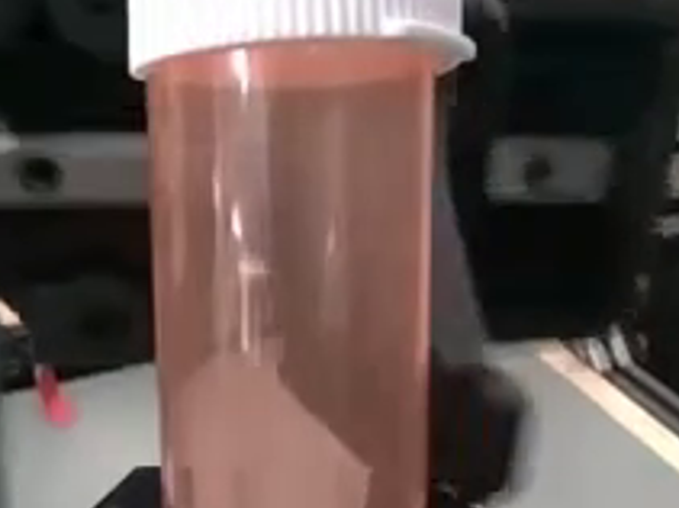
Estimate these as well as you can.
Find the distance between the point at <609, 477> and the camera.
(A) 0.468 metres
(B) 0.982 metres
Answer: A
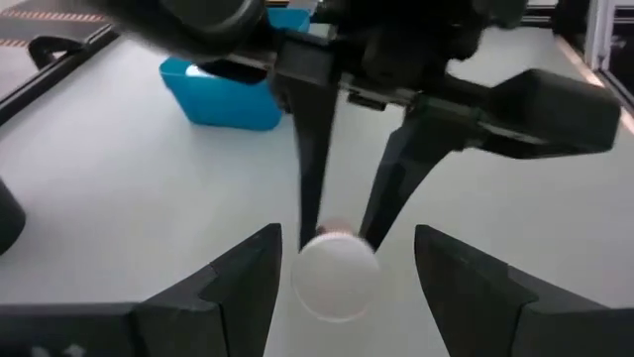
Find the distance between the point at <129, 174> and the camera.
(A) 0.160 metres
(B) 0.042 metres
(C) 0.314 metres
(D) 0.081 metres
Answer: C
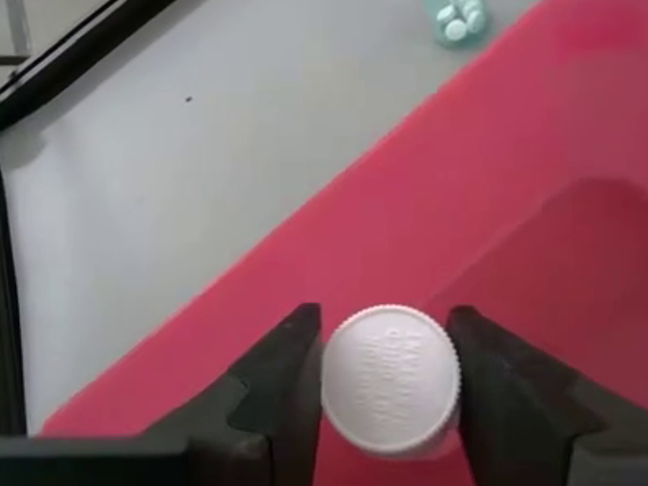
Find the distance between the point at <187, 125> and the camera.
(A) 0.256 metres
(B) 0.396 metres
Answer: A
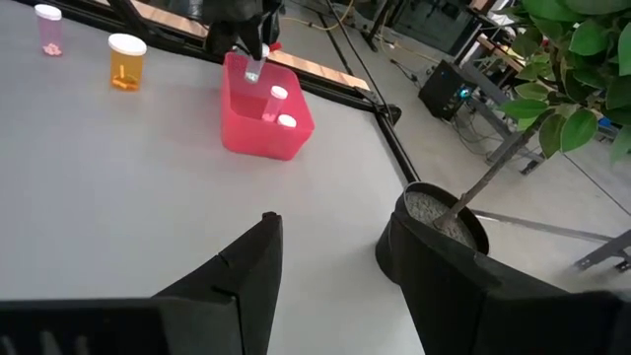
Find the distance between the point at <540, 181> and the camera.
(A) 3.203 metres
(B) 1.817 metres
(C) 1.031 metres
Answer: A
